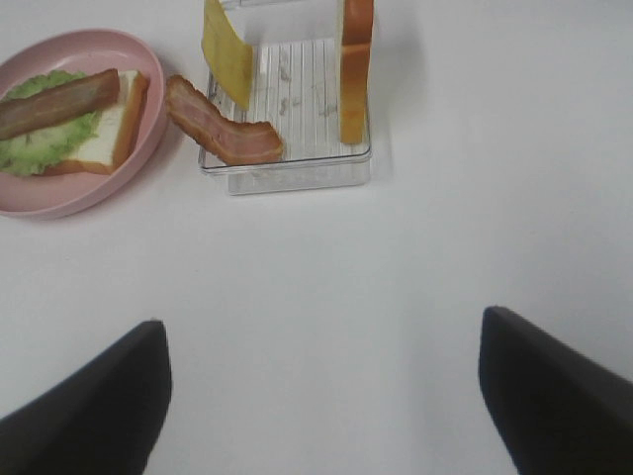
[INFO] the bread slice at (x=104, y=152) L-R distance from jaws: 6.9 inches to the left
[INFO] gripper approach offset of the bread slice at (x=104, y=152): 12.7 inches
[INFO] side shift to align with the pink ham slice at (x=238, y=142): 2.3 inches to the left
